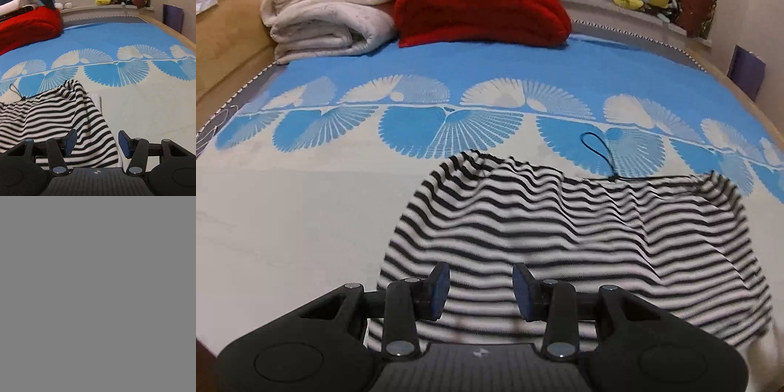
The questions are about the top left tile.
Operator: If you stretched a string from pixel (86,72) straight to the white tag at (96,98), how long would it be?
Robot: 15.9 cm
Operator: Determine whether the white tag at (96,98) is positioned at a distance of less than 69 cm from the camera.
Robot: yes
Operator: between pixel (165,113) and pixel (153,164) which is further from camera
Robot: pixel (165,113)
Operator: How much distance separates the camera from pixel (86,72)?
Robot: 48.5 cm
Operator: Where along the depth axis is pixel (34,12), counting from the camera?
Robot: 71.9 cm
Operator: Estimate depth: pixel (130,16).
Robot: 116.9 cm
Operator: Let me know the depth of pixel (146,65).
Robot: 49.3 cm
